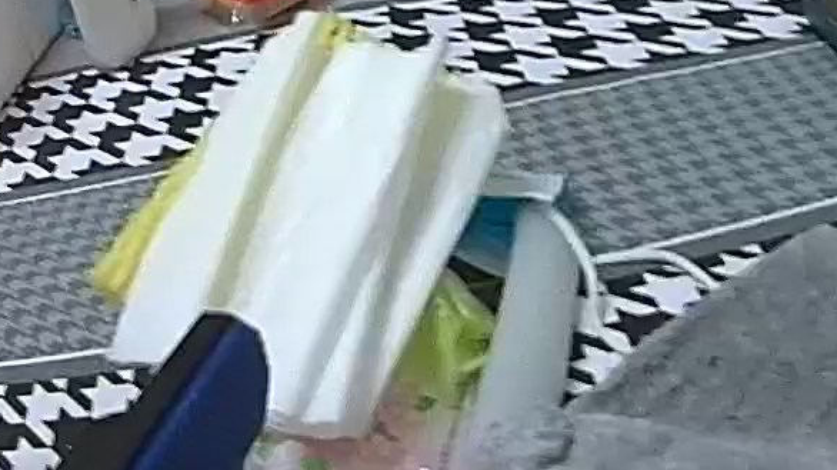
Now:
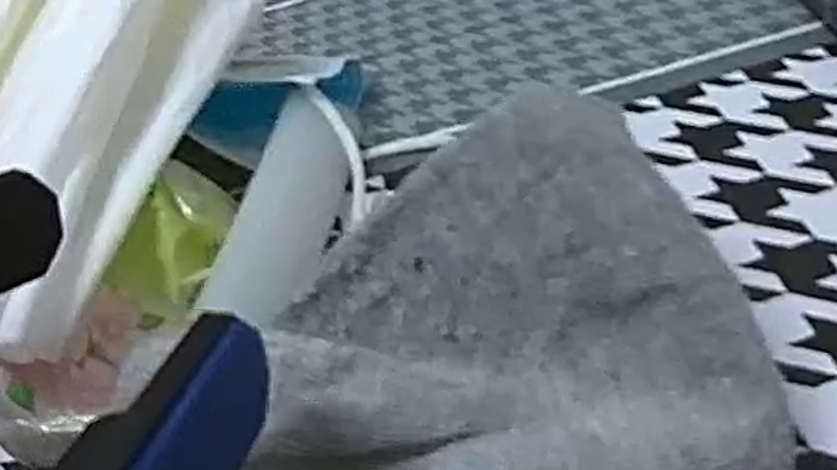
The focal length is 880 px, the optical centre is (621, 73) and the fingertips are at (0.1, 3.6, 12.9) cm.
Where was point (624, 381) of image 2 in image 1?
out of view
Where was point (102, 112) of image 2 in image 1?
[388, 220]
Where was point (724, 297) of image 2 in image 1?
out of view
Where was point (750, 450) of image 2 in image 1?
out of view
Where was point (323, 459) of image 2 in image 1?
out of view
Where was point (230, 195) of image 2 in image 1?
[481, 294]
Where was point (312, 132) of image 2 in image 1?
[548, 242]
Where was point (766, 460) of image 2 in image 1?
out of view
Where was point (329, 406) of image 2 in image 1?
out of view
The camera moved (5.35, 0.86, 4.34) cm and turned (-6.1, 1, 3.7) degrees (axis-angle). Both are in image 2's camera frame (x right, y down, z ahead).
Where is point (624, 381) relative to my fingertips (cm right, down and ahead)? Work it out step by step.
Match in image 1: out of view, so can't triangulate
Depth ≈ 13.2 cm
Right of the camera ≈ 0.1 cm
Down from the camera ≈ 4.8 cm
From the fingertips = (right, down, depth) - fingertips = (0.1, 4.8, 13.2) - (0.1, 3.6, 12.9) = (0.0, 1.2, 0.3) cm
Between the fingers? maybe
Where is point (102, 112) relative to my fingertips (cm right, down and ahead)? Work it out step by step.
Match in image 1: (388, 220)
Lens distortion: too large to triangulate
Depth ≈ 16.6 cm
Right of the camera ≈ -11.2 cm
Down from the camera ≈ 0.8 cm
From the fingertips = (right, down, depth) - fingertips = (-11.2, 0.8, 16.6) - (0.1, 3.6, 12.9) = (-11.3, -2.8, 3.7) cm
Between the fingers? no
